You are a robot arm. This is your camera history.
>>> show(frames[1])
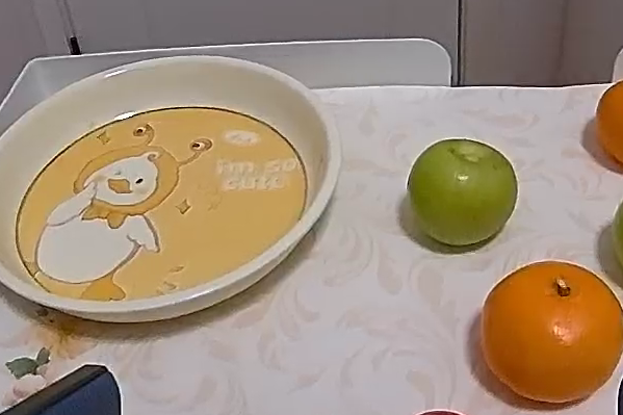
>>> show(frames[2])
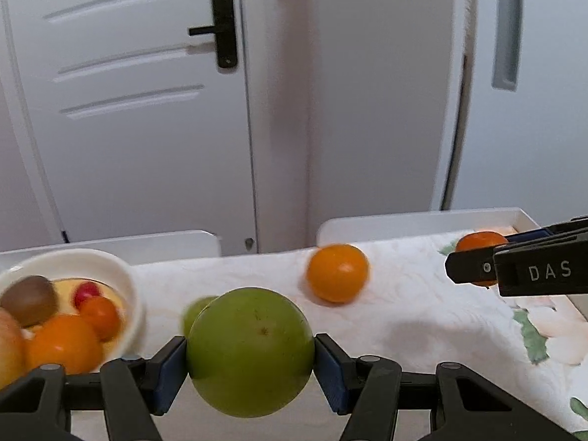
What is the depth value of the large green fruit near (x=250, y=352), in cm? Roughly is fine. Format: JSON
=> {"value_cm": 12}
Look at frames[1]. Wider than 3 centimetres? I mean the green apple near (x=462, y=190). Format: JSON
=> {"value": true}
